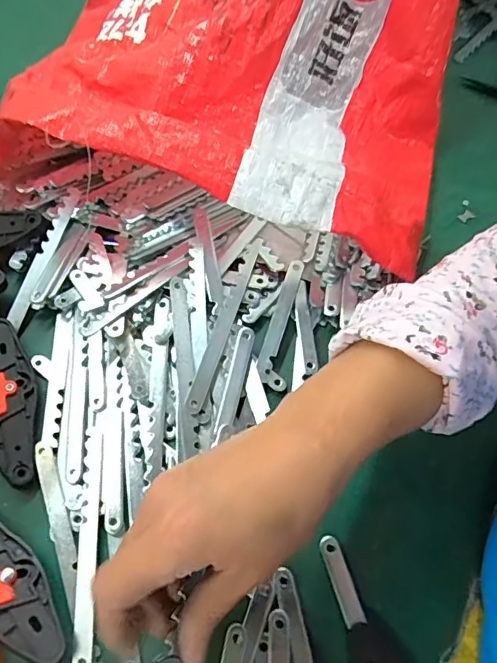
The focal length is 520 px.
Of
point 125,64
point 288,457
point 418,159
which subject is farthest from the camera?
point 418,159

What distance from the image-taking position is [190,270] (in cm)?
41.6

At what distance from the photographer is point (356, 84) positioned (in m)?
0.465

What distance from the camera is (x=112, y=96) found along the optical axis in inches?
16.73

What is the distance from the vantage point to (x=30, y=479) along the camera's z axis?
0.354 m

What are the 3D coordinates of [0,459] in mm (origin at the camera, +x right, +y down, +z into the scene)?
(-170, 88, 351)

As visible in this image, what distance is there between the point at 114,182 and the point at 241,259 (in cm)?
13.4

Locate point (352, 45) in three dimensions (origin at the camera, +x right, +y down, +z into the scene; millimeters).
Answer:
(89, -247, 448)

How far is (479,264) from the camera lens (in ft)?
0.989

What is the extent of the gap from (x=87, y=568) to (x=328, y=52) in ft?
1.446

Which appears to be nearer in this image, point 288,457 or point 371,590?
point 288,457

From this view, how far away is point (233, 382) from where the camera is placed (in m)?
0.388

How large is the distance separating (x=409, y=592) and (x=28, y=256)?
37.7 cm

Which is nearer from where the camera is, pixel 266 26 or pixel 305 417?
pixel 305 417

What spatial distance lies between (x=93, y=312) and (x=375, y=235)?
22.5 centimetres

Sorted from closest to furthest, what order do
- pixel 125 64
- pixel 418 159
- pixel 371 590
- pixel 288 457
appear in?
pixel 288 457 < pixel 371 590 < pixel 125 64 < pixel 418 159

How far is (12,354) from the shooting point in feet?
1.269

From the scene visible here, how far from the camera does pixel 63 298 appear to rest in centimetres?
40.5

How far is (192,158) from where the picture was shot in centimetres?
37.4

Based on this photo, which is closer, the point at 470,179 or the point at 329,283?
the point at 329,283

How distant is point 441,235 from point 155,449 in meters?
0.313

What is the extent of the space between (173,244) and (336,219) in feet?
0.446

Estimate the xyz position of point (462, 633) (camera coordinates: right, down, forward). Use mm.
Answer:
(131, 186, 331)
